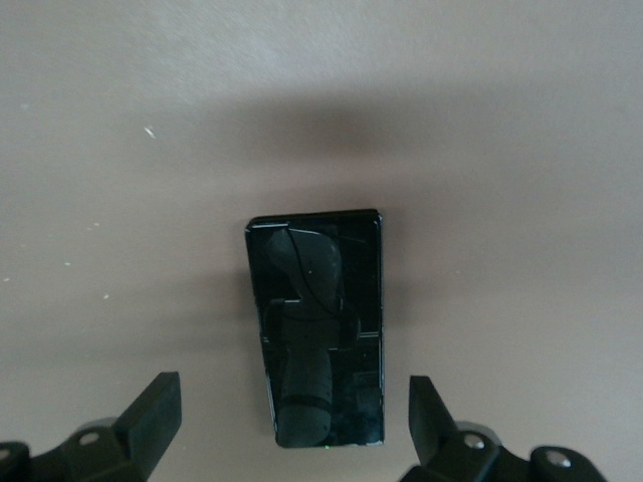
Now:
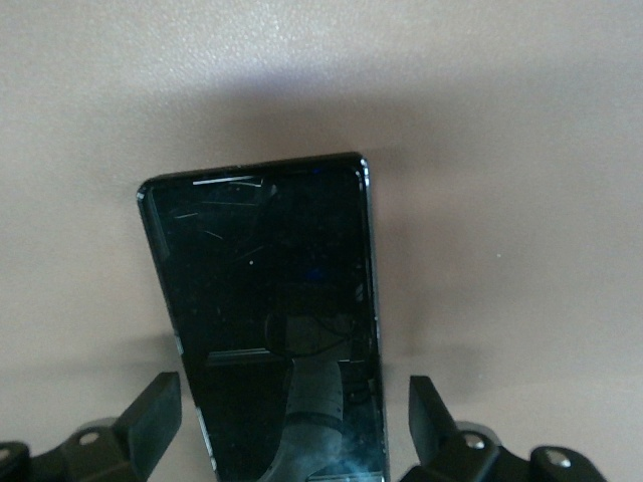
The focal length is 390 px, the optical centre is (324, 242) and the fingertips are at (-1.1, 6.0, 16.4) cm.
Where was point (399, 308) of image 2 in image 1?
[393, 296]
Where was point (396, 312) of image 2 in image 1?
[390, 297]
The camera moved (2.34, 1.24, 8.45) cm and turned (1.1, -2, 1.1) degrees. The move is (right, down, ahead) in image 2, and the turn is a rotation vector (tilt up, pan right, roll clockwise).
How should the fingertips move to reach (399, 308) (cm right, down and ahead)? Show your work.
Match in image 1: (393, 296)
Lens distortion: small
Corrected for the turn = (393, 296) rotated by (-1.1, 2, -1.1) degrees = (408, 303)
Disparity in x = 408 − 399 = 9 px, too small to triangulate
Depth ≈ 14.6 cm
Right of the camera = (x − centre x) × depth ÷ focal length = (399 − 324) × 14.6 ÷ 390 = 2.8 cm
Down from the camera = (y − centre y) × depth ÷ focal length = (308 − 242) × 14.6 ÷ 390 = 2.5 cm
Offset = (right, down, depth) − fingertips = (2.8, 2.5, 14.6) − (-1.1, 6.0, 16.4) = (3.9, -3.5, -1.8) cm
Would the fingertips close on that exact spot? no
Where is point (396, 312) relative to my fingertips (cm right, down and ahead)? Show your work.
Match in image 1: (390, 297)
Lens distortion: small
Corrected for the turn = (390, 297) rotated by (-1.1, 2, -1.1) degrees = (405, 304)
Disparity in x = 405 − 396 = 9 px, too small to triangulate
Depth ≈ 14.6 cm
Right of the camera = (x − centre x) × depth ÷ focal length = (396 − 324) × 14.6 ÷ 390 = 2.7 cm
Down from the camera = (y − centre y) × depth ÷ focal length = (312 − 242) × 14.6 ÷ 390 = 2.6 cm
Offset = (right, down, depth) − fingertips = (2.7, 2.6, 14.6) − (-1.1, 6.0, 16.4) = (3.8, -3.4, -1.8) cm
Would the fingertips close on that exact spot? no
